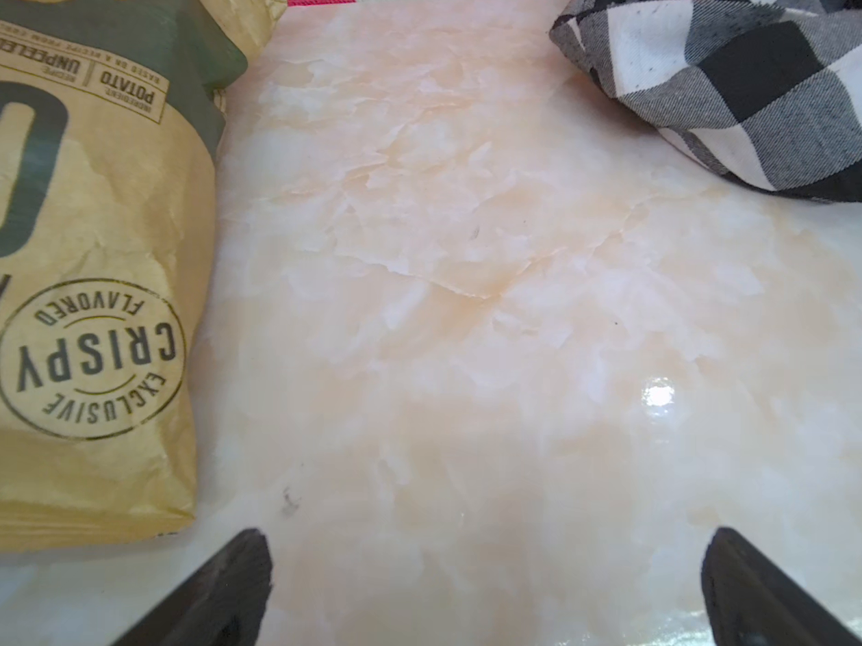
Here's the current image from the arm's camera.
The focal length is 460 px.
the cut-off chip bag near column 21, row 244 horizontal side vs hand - Left.
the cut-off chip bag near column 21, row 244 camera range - 13 cm.
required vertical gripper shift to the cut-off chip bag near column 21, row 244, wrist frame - Up 4 cm.
